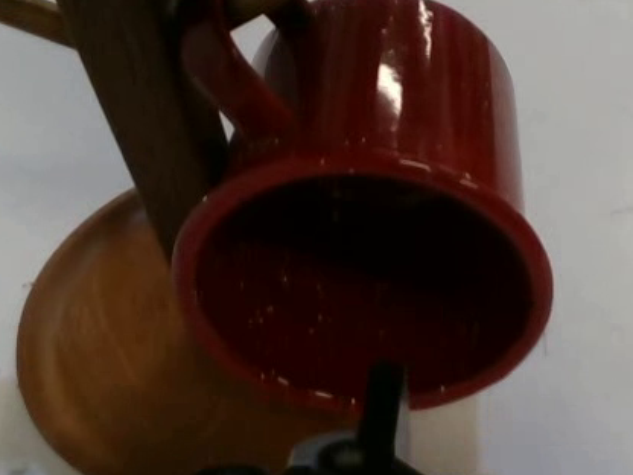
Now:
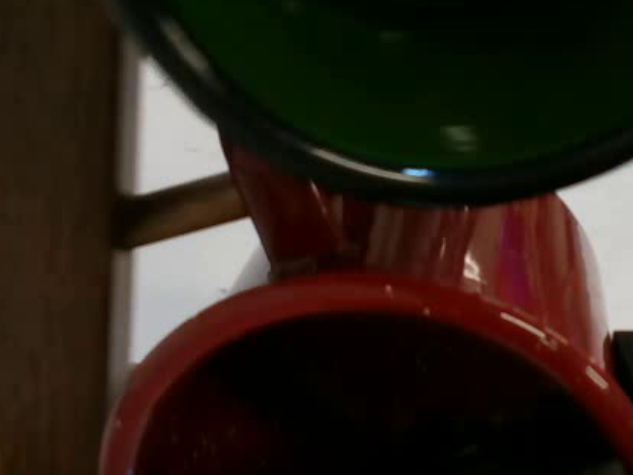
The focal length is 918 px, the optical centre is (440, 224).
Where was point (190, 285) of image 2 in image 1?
hidden
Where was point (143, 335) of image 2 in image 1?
hidden
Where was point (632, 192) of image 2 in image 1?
out of view
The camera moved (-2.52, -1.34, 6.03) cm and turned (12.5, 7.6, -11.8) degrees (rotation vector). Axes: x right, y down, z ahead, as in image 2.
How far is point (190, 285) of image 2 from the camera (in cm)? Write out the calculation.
In image 1: hidden, so can't triangulate
Depth by eye ≈ 36.9 cm
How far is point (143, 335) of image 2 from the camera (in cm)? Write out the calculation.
In image 1: hidden, so can't triangulate
Depth by eye ≈ 34.5 cm
